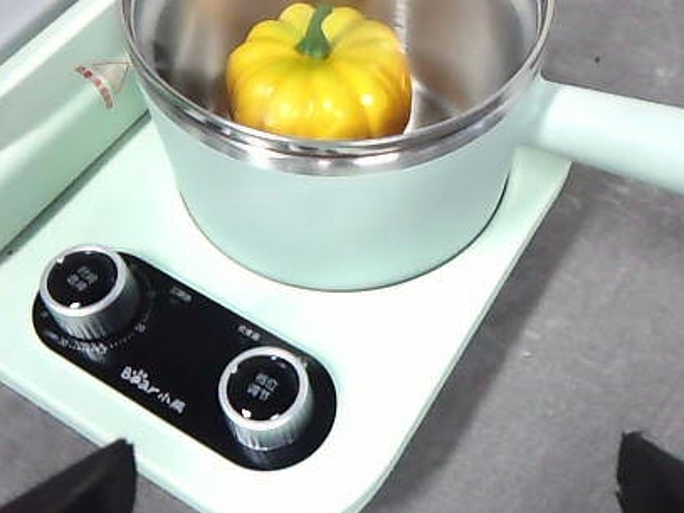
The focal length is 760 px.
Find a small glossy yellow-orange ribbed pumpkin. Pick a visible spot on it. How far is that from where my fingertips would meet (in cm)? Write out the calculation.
Where the fingertips would meet: pixel (380, 462), depth ≈ 12.3 cm
Small glossy yellow-orange ribbed pumpkin: pixel (320, 71), depth ≈ 31.3 cm
Ahead = object depth - fingertip depth = 31.3 - 12.3 = 19.0 cm
Right of the fingertips ≈ -2.3 cm
Down from the fingertips ≈ -11.6 cm
Total distance = √(ahead² + right² + down²) = √(19.0² + (-2.3)² + (-11.6)²) = 22.4 cm
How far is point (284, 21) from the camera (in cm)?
33.2
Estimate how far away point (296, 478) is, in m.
0.276
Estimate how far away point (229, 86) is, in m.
0.325
